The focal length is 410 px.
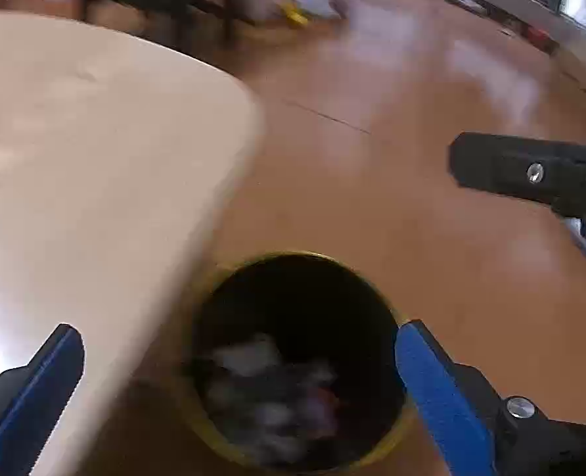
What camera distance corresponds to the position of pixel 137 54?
301 millimetres

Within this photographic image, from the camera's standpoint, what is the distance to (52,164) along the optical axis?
0.683 ft

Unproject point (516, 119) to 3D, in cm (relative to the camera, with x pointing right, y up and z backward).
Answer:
(91.2, 45.0, -139.2)

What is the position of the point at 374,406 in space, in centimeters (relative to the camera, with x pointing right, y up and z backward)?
(10.5, -20.5, -45.9)

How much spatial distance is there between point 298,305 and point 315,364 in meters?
0.109

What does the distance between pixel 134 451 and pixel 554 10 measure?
274.8cm

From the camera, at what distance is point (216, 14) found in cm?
106.8

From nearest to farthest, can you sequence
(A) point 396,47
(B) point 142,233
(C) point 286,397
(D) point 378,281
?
(B) point 142,233
(C) point 286,397
(D) point 378,281
(A) point 396,47

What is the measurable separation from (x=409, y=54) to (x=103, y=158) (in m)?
1.598

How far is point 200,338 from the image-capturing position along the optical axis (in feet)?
1.341

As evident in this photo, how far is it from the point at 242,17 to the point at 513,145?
4.780ft

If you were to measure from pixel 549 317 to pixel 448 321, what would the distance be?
12.27 inches

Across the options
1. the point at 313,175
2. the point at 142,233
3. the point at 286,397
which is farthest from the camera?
the point at 313,175

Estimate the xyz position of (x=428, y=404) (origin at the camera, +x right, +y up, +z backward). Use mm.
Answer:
(36, -43, -95)

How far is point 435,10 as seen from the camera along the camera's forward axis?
2.128 m

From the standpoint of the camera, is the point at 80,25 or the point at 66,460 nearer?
the point at 66,460

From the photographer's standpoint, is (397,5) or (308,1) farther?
(397,5)

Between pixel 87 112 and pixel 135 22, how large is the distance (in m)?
1.260

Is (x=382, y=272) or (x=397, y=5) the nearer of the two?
(x=382, y=272)

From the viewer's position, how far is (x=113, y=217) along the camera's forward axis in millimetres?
197

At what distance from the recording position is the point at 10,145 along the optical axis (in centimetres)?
20.9

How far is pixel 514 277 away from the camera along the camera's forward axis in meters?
0.853

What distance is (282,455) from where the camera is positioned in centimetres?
47.5
